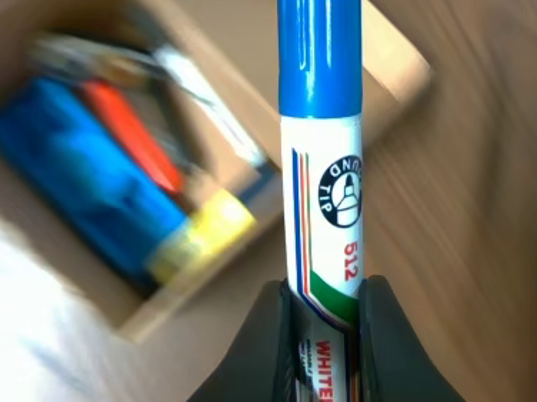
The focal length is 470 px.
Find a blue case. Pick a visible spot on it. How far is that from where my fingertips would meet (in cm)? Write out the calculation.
Where the fingertips would meet: at (333, 313), depth ~ 9.5 cm
Blue case: at (50, 138), depth ~ 31.1 cm
Ahead = object depth - fingertip depth = 31.1 - 9.5 = 21.6 cm
Right of the fingertips ~ -19.2 cm
Down from the fingertips ~ -3.8 cm
Distance = sqrt(ahead**2 + right**2 + down**2) = sqrt(21.6**2 + (-19.2)**2 + (-3.8)**2) = 29.1 cm
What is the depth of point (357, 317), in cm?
8.1
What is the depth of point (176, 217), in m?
0.321
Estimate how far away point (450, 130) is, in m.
0.393
